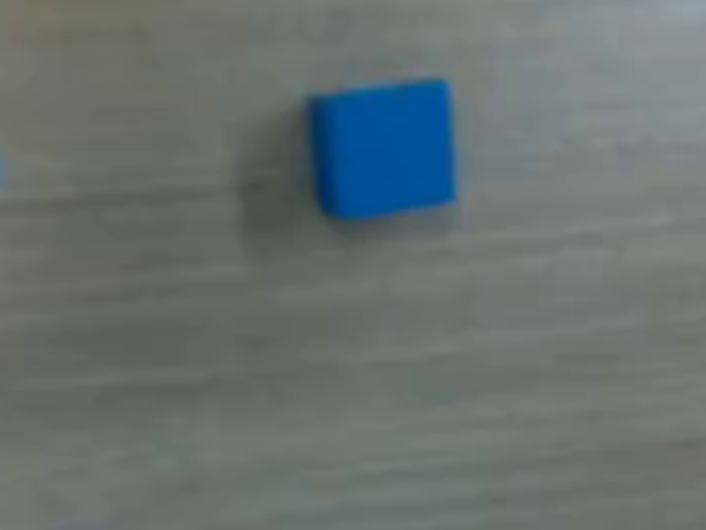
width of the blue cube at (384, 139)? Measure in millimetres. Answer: 28 mm
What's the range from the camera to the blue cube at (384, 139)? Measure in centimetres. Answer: 25.0 cm
